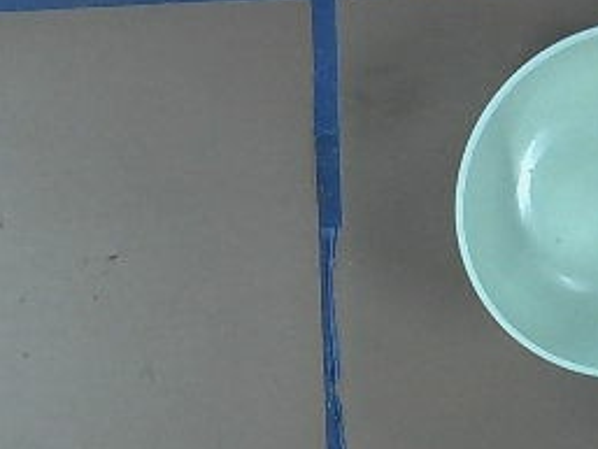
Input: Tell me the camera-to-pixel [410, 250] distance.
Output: 18 inches
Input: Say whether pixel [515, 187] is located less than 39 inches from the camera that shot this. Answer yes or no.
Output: yes
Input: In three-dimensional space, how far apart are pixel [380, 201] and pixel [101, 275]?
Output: 5 inches
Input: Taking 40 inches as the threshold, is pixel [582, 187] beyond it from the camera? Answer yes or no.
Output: no
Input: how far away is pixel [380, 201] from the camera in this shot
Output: 18 inches
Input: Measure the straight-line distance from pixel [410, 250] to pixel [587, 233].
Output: 3 inches
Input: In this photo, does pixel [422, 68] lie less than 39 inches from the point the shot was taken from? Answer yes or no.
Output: yes
